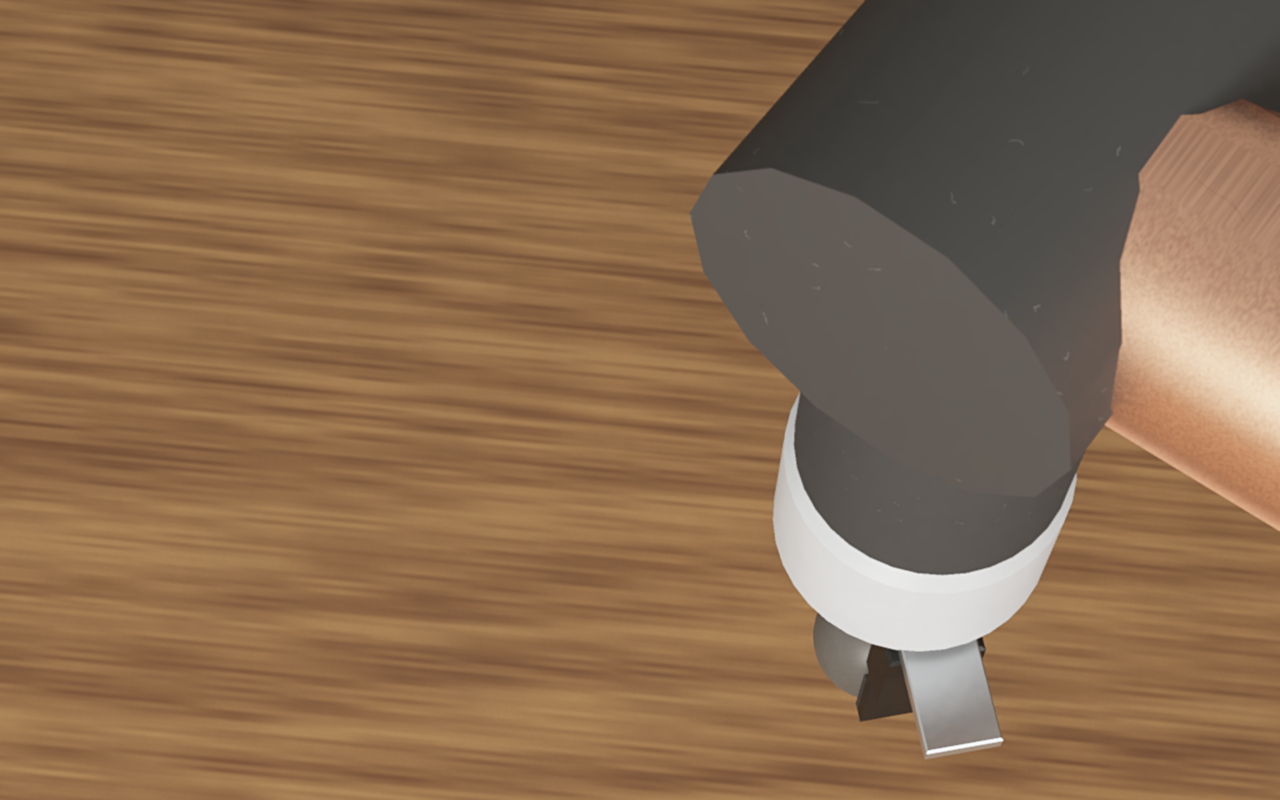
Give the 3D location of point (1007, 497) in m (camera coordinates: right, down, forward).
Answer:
(0.087, 0.023, 0.618)

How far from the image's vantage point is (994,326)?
1.617ft

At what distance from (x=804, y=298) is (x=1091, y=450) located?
18.42 inches

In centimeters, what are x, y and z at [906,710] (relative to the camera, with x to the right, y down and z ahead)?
(8.1, 9.5, 79.3)

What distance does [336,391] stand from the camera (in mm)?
988

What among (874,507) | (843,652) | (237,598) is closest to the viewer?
(874,507)

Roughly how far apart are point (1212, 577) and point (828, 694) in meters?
0.151

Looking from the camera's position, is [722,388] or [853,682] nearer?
[853,682]

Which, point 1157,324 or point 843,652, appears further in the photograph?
point 843,652

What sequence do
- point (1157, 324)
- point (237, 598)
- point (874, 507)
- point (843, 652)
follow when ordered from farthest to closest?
point (237, 598), point (843, 652), point (874, 507), point (1157, 324)

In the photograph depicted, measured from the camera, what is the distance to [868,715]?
2.592 ft

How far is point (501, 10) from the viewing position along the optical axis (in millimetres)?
1064

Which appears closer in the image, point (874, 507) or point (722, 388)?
point (874, 507)

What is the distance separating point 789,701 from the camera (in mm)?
937

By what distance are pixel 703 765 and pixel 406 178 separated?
267mm

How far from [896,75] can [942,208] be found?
3.4 cm

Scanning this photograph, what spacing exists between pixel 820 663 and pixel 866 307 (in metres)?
0.299

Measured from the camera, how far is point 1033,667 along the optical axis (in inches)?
37.15

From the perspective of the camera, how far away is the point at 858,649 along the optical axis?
789mm

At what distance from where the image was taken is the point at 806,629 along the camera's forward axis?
94.9 cm

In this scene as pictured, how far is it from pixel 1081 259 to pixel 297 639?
508mm

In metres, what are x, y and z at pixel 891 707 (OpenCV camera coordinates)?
(0.076, 0.093, 0.787)

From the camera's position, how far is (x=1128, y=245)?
1.646 feet
